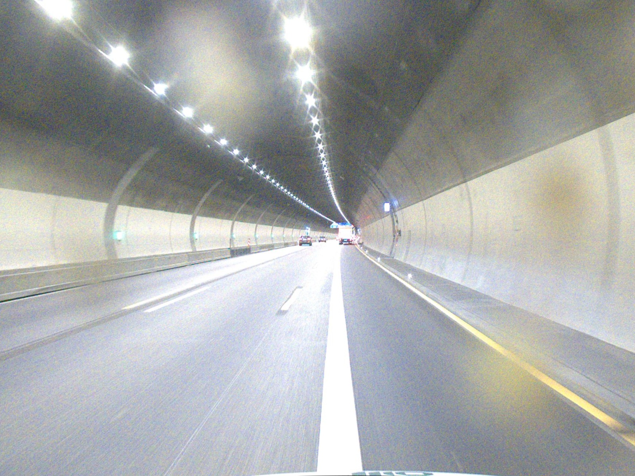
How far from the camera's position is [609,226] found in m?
9.49

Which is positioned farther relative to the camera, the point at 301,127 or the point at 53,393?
the point at 301,127

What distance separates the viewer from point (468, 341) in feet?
31.5

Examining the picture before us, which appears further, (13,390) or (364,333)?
(364,333)

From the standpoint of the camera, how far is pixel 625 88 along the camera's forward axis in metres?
8.29

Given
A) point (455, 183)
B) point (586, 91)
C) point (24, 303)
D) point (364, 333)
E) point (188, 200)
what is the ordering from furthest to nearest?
point (188, 200) → point (455, 183) → point (24, 303) → point (364, 333) → point (586, 91)

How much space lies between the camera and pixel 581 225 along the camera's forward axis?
34.6ft

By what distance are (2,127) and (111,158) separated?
9.92 m

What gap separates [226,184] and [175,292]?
43184 mm

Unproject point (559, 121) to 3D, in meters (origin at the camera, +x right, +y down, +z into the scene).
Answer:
(4.11, -1.88, 10.68)

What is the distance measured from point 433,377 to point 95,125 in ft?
79.3

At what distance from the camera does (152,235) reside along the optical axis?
44.7 m

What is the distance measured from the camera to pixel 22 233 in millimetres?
26608

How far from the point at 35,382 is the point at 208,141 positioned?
35750mm

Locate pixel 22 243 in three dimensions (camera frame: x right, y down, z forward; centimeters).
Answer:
(-1188, 21, 2642)

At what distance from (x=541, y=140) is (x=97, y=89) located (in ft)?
60.6

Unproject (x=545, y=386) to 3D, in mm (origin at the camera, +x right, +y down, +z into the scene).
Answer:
(2403, 1494, 6672)

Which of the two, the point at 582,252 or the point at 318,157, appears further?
the point at 318,157

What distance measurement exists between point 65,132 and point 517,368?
75.5 feet

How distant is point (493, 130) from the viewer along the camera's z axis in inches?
569

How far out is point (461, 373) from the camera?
23.9 ft

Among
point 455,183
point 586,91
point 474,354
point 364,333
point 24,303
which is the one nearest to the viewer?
point 474,354

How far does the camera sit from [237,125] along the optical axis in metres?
40.1
